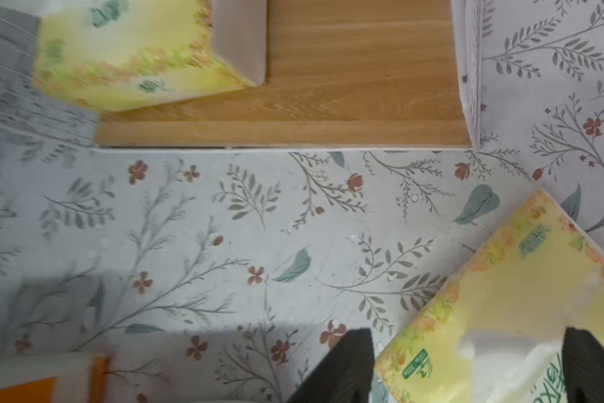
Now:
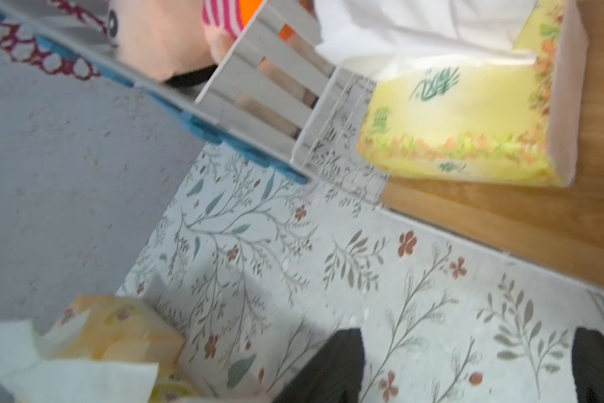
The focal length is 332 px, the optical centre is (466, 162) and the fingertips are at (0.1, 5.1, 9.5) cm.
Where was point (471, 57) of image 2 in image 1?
out of view
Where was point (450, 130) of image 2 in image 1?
[130, 48]
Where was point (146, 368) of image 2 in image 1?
out of view
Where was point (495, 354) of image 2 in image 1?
[230, 218]
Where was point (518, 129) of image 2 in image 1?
[188, 40]
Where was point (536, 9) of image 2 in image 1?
out of view
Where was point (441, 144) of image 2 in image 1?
[125, 62]
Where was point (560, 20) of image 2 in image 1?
out of view
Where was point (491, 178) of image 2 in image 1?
[196, 91]
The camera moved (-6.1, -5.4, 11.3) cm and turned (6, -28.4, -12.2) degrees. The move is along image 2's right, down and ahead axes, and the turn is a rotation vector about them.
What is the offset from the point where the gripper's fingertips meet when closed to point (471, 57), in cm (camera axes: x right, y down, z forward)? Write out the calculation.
In image 1: out of view, so can't triangulate
Depth by eye ≈ 16.7 cm
Right of the camera ≈ 0.3 cm
Down from the camera ≈ -4.9 cm
From the fingertips = (right, down, depth) − fingertips = (0.3, -4.9, 16.7) − (0.1, 5.1, 9.5) = (0.2, -10.0, 7.2) cm
Is that point where the fingertips would close? no
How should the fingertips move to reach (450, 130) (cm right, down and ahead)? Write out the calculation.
In image 1: (130, 48)
Lens distortion: small, but non-square pixels can throw off triangulation
Depth by eye ≈ 16.7 cm
Right of the camera = (x − centre x) × depth ÷ focal length = (450 − 466) × 16.7 ÷ 332 = -0.8 cm
Down from the camera = (y − centre y) × depth ÷ focal length = (130 − 162) × 16.7 ÷ 332 = -1.6 cm
From the fingertips = (right, down, depth) − fingertips = (-0.8, -1.6, 16.7) − (0.1, 5.1, 9.5) = (-0.9, -6.7, 7.2) cm
Is that point where the fingertips would close? no
